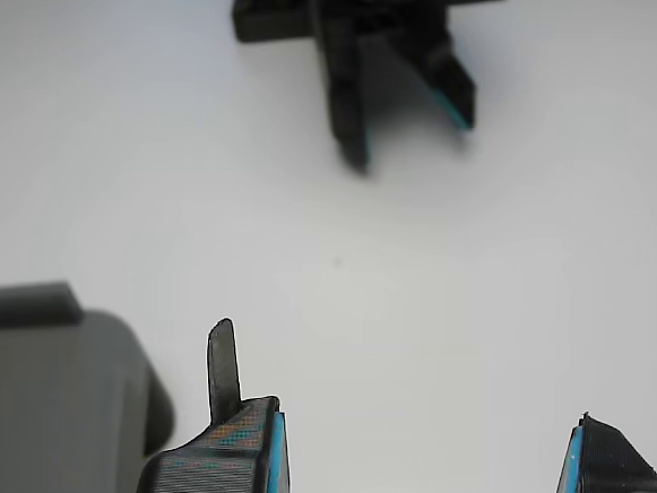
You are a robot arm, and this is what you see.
Query: Along the viewing direction, how far away is point (568,35)? No need to be exact. Answer in a sentence.
Result: The camera is 510 mm from point (568,35).
Query: what is distance between point (378,122) and point (355,242)
No need to be exact. Tell me briefly.
Result: ~93 mm
Query: Need depth of point (317,295) from the camera. No need to be exact. Tell me briefly.
Result: 390 mm, roughly.
Query: Which of the two, point (378,122) or point (544,391), is further from the camera? Answer in a sentence.
Result: I'd go with point (378,122).
Query: Which has the lower depth value, point (271,285) or point (266,50)? Answer in a sentence.
Result: Point (271,285) is the nearer one.
Query: Is point (355,242) at less than 700 mm from the camera? Reply YES or NO.
Result: YES
Query: dist point (317,295) to point (544,391)? No need to be exact. Answer in a sentence.
Result: That's roughly 122 mm.
